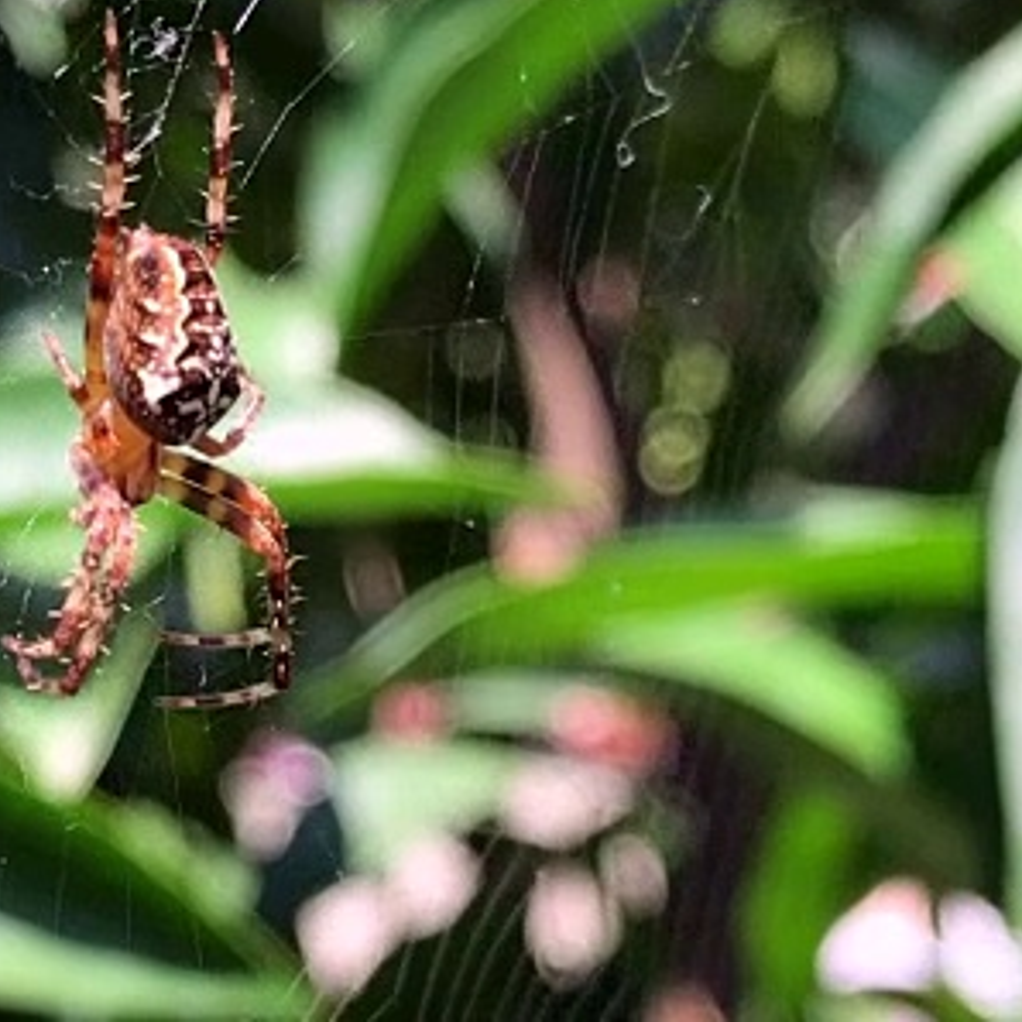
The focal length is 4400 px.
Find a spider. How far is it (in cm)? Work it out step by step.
Position in the image: (156, 416)
Endpoints: (114, 12), (162, 704)
Size in pixels = sqrt((162 - 114)**2 + (704 - 12)**2) = 694 px
Real size ~ 3.7 cm
Depth = focal length * real size / size in pixels = 4400 * 3.7 / 694 = 23.5 cm
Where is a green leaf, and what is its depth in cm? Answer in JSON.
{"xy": [18, 471], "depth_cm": 23.4}
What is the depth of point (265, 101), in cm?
27.0
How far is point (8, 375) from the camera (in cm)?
23.5
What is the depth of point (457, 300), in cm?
29.9
